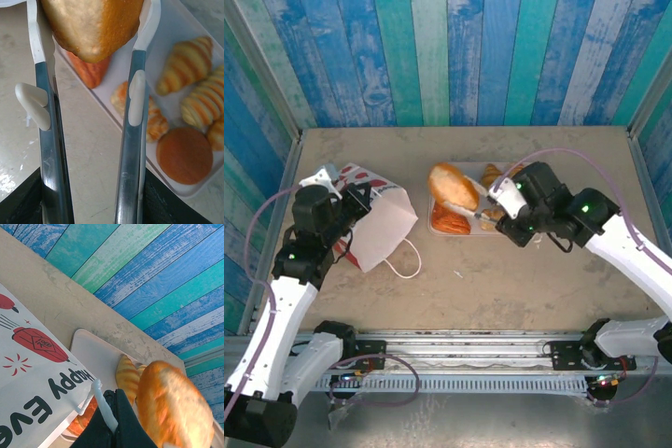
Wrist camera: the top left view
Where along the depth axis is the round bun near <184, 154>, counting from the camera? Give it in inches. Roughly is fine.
The camera is 11 in from the round bun near <184, 154>.
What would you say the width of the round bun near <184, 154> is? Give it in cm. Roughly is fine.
My estimate is 9 cm.
